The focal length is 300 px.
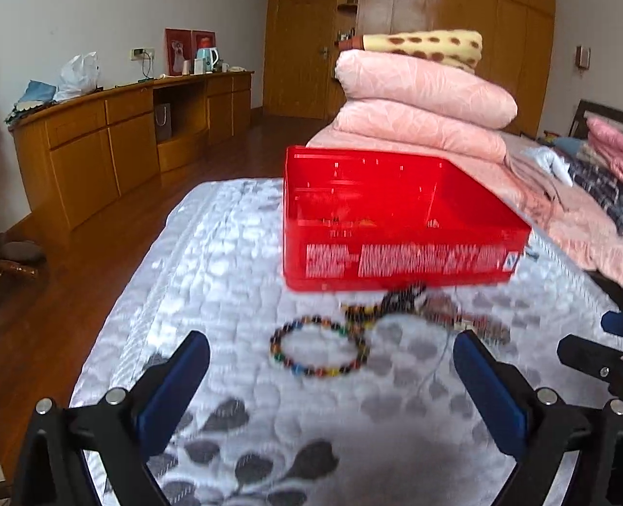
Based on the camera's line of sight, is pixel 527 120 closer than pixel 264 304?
No

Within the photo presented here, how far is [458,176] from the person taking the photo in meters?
0.386

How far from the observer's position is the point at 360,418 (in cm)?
16.4

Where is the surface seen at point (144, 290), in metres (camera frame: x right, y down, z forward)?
(-0.157, 0.035, 0.247)

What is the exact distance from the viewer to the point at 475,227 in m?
0.235

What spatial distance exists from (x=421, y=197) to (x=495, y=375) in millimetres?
423

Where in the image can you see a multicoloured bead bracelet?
(320, 347)

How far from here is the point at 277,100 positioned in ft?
12.467

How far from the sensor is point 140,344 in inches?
7.78

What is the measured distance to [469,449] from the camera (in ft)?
0.454

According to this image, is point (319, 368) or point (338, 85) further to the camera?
point (338, 85)

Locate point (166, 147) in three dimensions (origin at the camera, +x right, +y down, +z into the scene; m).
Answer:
(-0.939, -0.669, 1.675)

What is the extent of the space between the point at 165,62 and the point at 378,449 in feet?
9.049

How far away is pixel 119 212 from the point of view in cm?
133.7

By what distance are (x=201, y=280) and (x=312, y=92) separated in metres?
3.992

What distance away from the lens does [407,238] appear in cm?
23.3

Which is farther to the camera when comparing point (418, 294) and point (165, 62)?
point (165, 62)

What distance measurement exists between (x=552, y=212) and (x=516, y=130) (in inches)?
114.16
